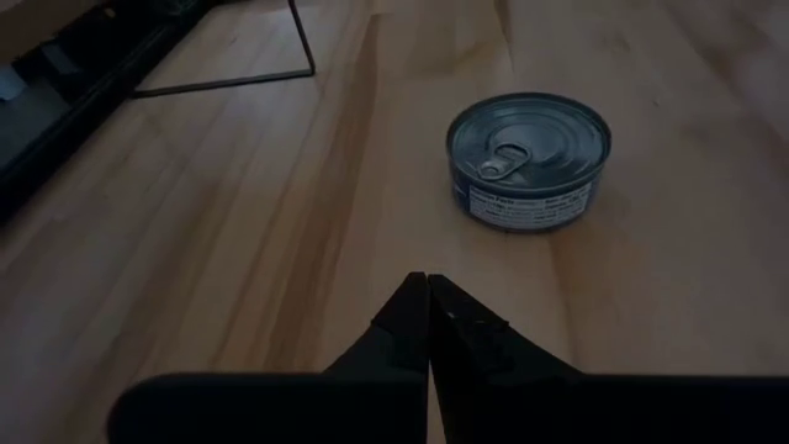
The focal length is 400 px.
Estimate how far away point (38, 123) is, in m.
0.359
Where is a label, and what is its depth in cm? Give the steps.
Position in the image: (511, 213)
Opposite edges: (470, 208), (586, 205)
Size in pixels = sqrt((586 - 470)**2 + (208 - 205)**2) = 116 px
Real size ~ 5.9 cm
Distance from the camera = focal length * real size / size in pixels = 400 * 5.9 / 116 = 20.3 cm
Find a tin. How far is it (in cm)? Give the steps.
Position in the image: (530, 137)
Opposite edges: (450, 162), (604, 162)
Size in pixels = 604 - 450 = 154 px
Real size ~ 7.5 cm
Distance from the camera = focal length * real size / size in pixels = 400 * 7.5 / 154 = 19.5 cm
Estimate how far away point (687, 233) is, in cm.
19.7
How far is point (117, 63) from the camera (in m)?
0.421
